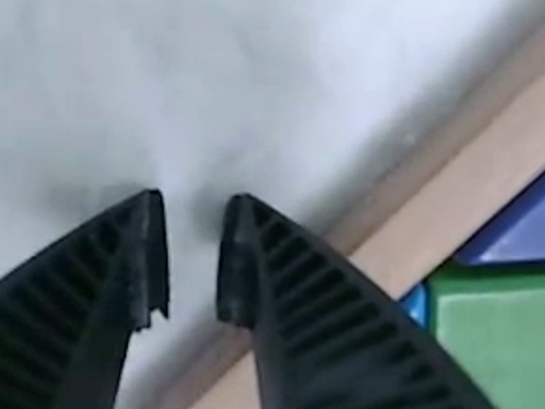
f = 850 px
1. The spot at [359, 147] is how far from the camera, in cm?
12.3 cm
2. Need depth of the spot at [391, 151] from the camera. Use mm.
123 mm
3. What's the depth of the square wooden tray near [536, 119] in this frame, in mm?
108 mm
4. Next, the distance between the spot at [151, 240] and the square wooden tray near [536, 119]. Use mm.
53 mm
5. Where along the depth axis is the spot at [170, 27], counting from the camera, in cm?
11.2 cm
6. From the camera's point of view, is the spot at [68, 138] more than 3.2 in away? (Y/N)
Y
